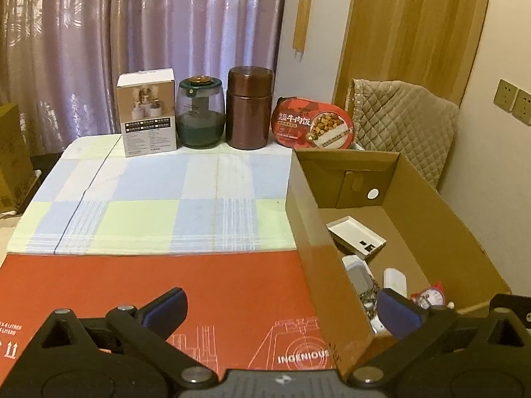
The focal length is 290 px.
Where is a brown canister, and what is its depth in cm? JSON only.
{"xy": [250, 84], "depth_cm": 61.8}
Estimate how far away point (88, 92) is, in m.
1.249
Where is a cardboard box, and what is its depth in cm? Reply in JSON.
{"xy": [145, 95], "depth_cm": 55.5}
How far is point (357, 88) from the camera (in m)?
0.721
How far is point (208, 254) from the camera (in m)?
0.456
